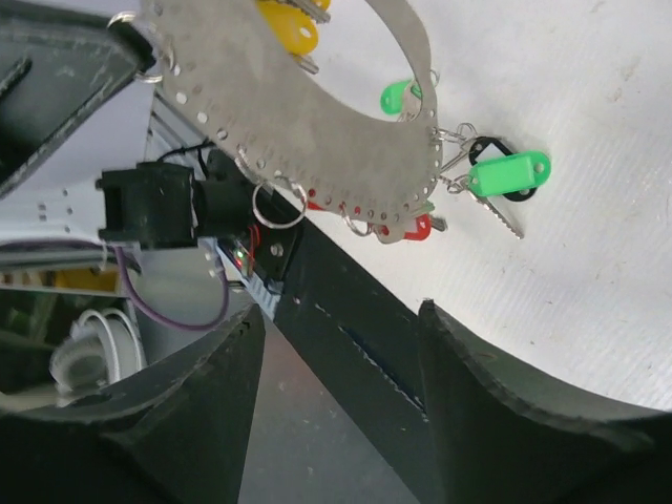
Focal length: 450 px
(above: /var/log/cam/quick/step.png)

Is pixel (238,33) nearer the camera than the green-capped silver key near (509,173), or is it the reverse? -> Pixel (238,33) is closer.
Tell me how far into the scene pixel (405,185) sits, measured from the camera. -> It's 209 mm away.
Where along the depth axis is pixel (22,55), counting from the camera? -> Its depth is about 143 mm.
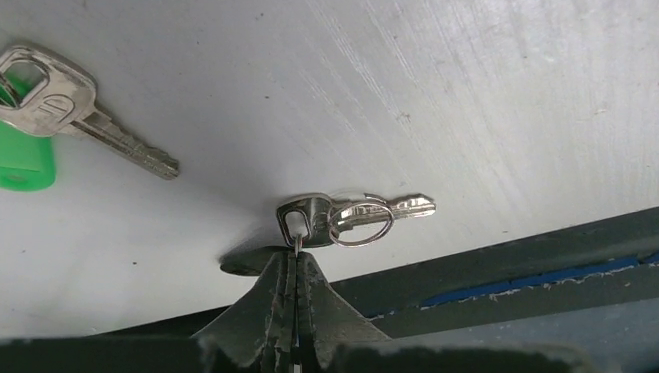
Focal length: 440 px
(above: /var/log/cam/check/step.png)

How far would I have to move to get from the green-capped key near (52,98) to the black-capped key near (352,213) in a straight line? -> 96 mm or so.
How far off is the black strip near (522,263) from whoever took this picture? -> Its depth is about 208 mm.
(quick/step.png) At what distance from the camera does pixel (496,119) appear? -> Pixel (496,119) sits about 295 mm away.
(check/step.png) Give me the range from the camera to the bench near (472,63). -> About 101 mm.
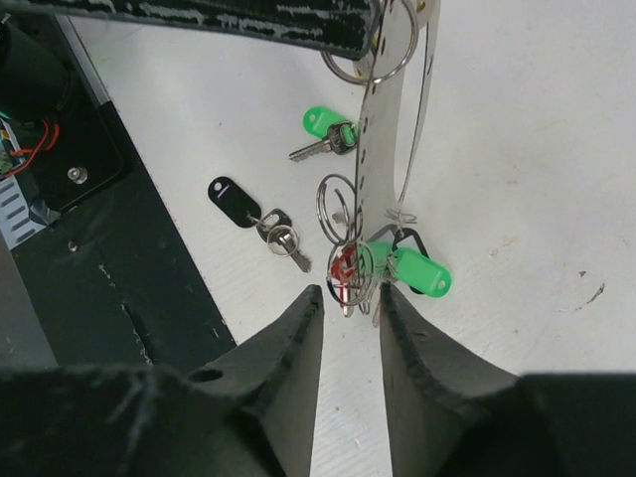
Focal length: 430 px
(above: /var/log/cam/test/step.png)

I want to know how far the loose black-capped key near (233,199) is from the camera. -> 326 mm or so.
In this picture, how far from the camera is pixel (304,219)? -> 317 mm or so.
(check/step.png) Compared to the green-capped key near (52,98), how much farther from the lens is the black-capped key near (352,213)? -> The black-capped key near (352,213) is farther by 54 mm.
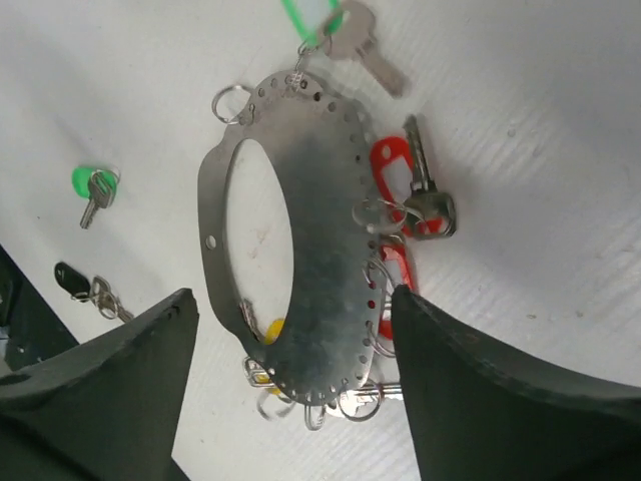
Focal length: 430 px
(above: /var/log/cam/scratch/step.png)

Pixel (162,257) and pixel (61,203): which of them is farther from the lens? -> Looks like pixel (61,203).
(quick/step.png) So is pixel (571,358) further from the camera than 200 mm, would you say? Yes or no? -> Yes
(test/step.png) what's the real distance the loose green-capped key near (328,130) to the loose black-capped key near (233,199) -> The distance is about 87 mm.
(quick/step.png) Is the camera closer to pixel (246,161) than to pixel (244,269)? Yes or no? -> Yes
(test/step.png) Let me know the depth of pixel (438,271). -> The camera is 276 mm from pixel (438,271).
